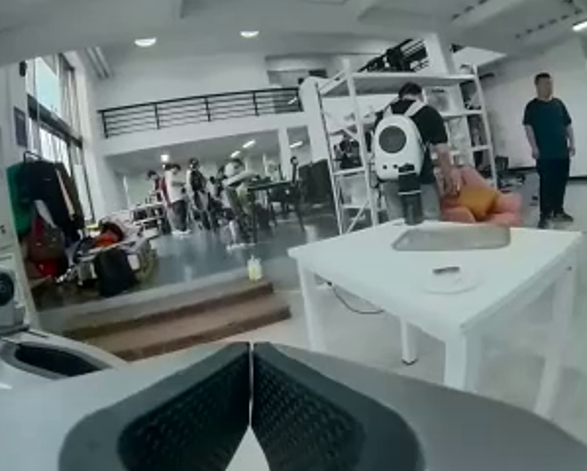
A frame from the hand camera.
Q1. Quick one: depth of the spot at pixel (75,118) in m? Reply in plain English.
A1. Depth: 4.73 meters.

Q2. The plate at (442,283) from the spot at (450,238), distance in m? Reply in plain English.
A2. Best guess: 0.38 meters.

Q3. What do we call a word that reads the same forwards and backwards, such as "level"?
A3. A word that reads the same in both directions is called a palindrome.

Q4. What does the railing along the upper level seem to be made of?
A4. Dark painted metal

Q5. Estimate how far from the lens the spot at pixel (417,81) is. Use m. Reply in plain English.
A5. Estimated at 2.84 meters.

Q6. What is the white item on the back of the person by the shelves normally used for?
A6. Carrying belongings

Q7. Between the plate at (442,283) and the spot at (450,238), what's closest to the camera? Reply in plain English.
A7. The plate sits closer.

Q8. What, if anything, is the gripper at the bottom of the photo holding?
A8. The gripper isn't holding anything.

